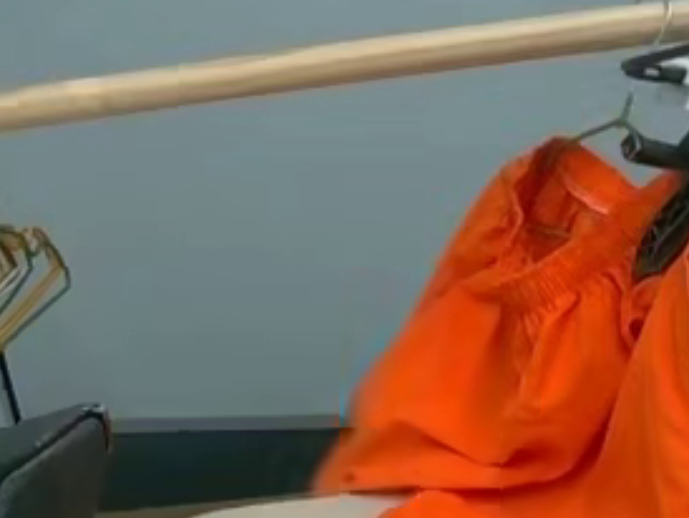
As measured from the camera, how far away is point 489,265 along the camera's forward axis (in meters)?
0.717

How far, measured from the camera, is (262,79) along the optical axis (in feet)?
2.300

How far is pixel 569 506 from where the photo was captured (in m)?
0.643

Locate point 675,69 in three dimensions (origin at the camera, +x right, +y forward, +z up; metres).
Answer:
(0.178, 0.553, 0.102)

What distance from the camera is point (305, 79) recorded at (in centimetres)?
69.9

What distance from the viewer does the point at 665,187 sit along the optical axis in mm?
603

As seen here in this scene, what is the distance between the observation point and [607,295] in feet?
2.153

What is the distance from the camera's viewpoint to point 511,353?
700 millimetres

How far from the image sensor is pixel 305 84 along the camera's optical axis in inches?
27.62

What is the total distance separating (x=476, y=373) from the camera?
0.698 meters

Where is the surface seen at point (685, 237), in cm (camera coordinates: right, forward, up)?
(19.3, 56.9, 1.1)
